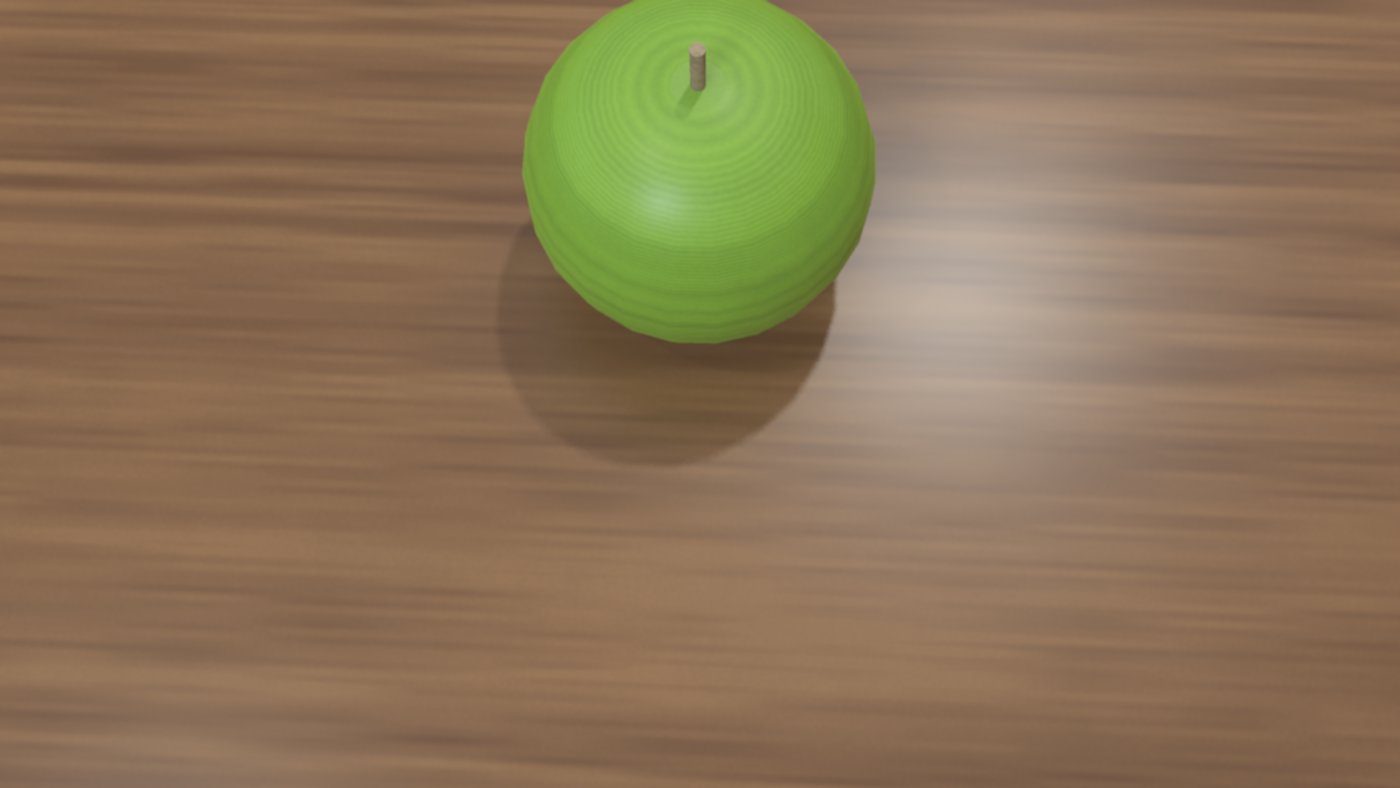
Depth to the spot at pixel [743, 95], please. Measure in centimetres. approx. 24.0 cm
Looking at this photo, what's the depth of the spot at pixel [829, 61] (centimetres)? approx. 25.2 cm
What's the camera depth reading for the spot at pixel [530, 204] (centimetres)? approx. 25.9 cm
How far into the scene is the spot at pixel [47, 84], counting from the camera (centimetres)? approx. 30.4 cm
Depth reading at the spot at pixel [633, 24] (centimetres)? approx. 24.8 cm
